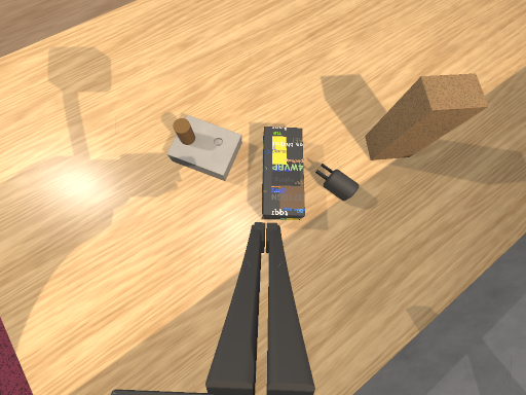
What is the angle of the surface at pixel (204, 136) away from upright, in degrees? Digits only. 90
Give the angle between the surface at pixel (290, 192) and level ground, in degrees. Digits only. 0
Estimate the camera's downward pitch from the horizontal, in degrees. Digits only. 75
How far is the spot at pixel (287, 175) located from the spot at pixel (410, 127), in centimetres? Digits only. 14.7
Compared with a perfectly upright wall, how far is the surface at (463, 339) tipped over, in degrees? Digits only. 0
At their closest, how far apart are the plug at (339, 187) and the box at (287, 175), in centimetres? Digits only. 1.9
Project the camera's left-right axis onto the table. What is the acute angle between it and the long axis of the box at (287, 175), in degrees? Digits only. 89
